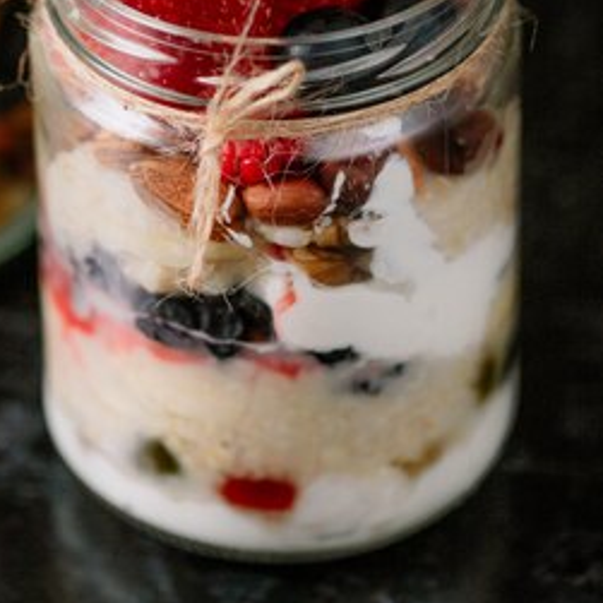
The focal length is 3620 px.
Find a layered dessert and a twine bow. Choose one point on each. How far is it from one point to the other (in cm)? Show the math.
Layered dessert: pixel (301, 205), depth ≈ 53.8 cm
Twine bow: pixel (229, 126), depth ≈ 53.2 cm
Difference in the image plane ≈ 1.6 cm
Depth difference = 53.8 − 53.2 = 0.6 cm
Straight-line distance = √(difference in the image plane² + depth difference²) = √(1.6² + 0.6²) = 1.7 cm
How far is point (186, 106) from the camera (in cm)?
54.2
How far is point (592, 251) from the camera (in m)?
0.64
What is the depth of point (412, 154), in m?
0.55
